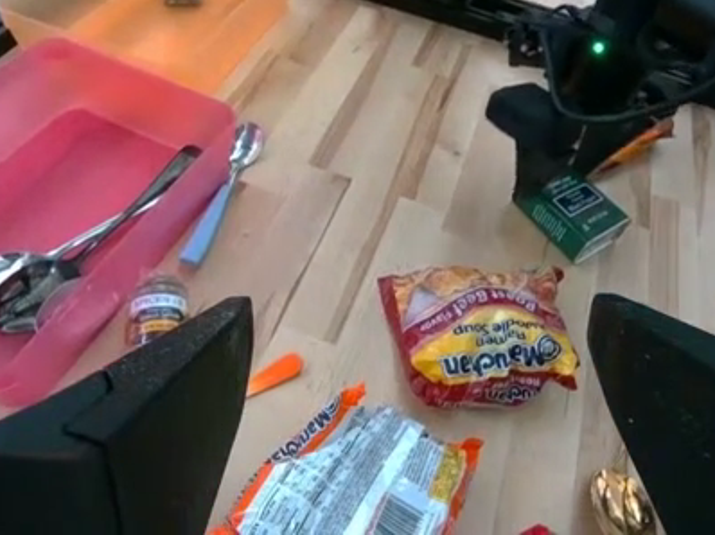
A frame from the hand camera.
The off-center distance of the orange-and-red ramen packet @ (475, 318) from the gripper centerline is 6.0 centimeters right.
The remaining forward travel before the fingers are even with the green box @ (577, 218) is 35.2 centimeters.
The arm's lateral step to align the jaws with the green box is 15.9 centimeters right.
Along the gripper's pointing direction, the orange-and-red ramen packet @ (475, 318) lies ahead of the fingertips by 25.0 centimeters.
